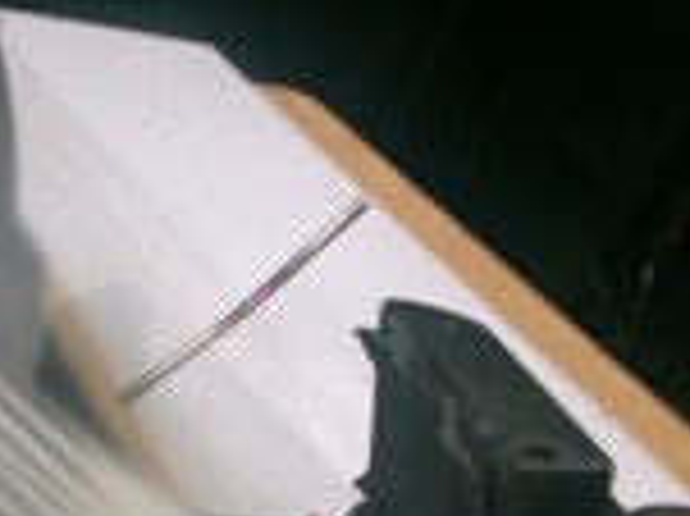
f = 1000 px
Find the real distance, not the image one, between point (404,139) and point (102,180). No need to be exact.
approx 131 centimetres
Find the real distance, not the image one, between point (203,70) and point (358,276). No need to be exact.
approx 24 centimetres
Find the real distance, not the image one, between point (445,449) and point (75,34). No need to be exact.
approx 59 centimetres
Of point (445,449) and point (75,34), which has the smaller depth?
It's point (445,449).
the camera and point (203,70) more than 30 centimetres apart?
yes
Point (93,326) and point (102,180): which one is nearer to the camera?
Point (93,326) is nearer the lens.
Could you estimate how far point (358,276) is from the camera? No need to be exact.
The camera is 50 centimetres from point (358,276).
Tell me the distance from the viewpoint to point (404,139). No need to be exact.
The depth is 175 centimetres.
